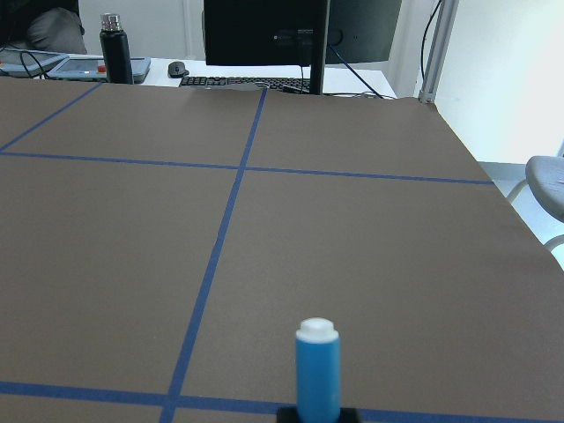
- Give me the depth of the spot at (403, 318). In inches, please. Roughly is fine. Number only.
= 16
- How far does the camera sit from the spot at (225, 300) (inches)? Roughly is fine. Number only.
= 16
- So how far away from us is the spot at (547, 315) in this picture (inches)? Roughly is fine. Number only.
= 16
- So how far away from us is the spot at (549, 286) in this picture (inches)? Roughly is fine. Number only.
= 18
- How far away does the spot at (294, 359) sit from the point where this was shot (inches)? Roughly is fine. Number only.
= 14
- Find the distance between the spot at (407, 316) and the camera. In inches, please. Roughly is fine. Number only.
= 16
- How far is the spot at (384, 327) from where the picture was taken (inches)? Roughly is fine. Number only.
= 15
